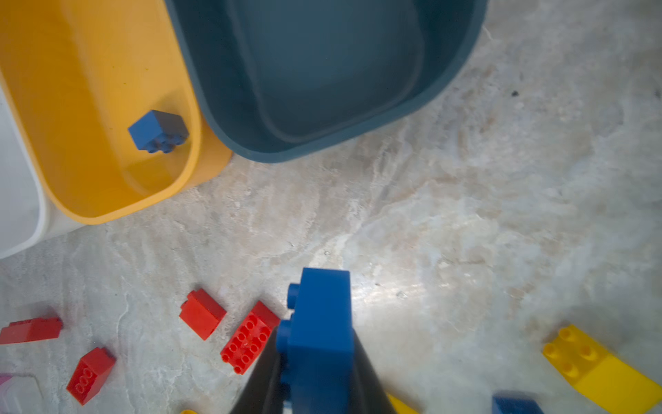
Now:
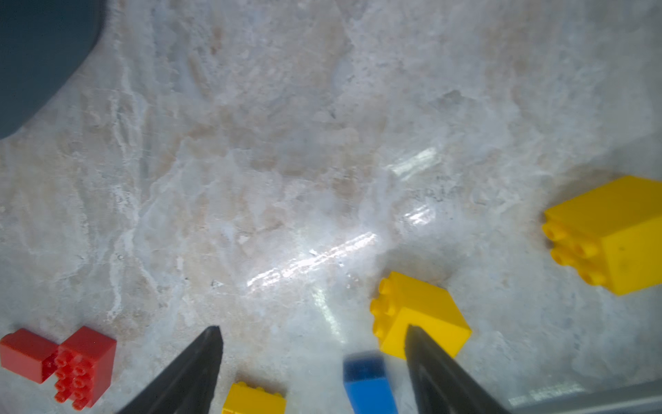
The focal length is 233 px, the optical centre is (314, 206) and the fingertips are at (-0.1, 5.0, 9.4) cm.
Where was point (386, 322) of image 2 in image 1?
[583, 364]
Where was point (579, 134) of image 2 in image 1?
out of view
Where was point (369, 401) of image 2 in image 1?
out of view
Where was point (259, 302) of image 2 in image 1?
[434, 320]
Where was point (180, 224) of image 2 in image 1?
[393, 240]
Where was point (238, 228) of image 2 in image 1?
[443, 255]
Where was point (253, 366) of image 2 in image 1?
[401, 377]
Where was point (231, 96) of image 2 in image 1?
[482, 161]
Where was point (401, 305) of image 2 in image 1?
[608, 354]
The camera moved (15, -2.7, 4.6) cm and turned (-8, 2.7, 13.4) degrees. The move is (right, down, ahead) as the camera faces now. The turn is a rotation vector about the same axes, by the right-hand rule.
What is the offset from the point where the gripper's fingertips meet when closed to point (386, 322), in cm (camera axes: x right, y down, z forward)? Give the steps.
Same point in image 1: (583, 364)
Lens distortion: small
Without the rotation = (583, 364) rotated by (8, -2.7, -13.4) degrees = (566, 258)
Disparity in x = 566 − 386 = 180 px
Pixels from centre = 566 − 314 = 252 px
Depth = (focal length × move right − pixels from centre × move ahead) / disparity = (233 × 15 − 252 × 4.6) / 180 = (3495 − 1159.2) / 180 = 2335.8 / 180 = 13.0 cm
Right of the camera ≈ 4.0 cm
Down from the camera ≈ 6.1 cm
From the fingertips = (right, down, depth) − fingertips = (4.0, 6.1, 13.0) − (-0.1, 5.0, 9.4) = (4.1, 1.1, 3.6) cm
Would the fingertips close on that exact spot? no
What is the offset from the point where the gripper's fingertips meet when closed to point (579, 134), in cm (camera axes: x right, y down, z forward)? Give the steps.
Same point in image 1: out of view, so can't triangulate
Depth by eye ≈ 11.3 cm
Right of the camera ≈ 12.9 cm
Down from the camera ≈ -3.3 cm
From the fingertips = (right, down, depth) − fingertips = (12.9, -3.3, 11.3) − (-0.1, 5.0, 9.4) = (13.0, -8.3, 1.9) cm
Would the fingertips close on that exact spot? no
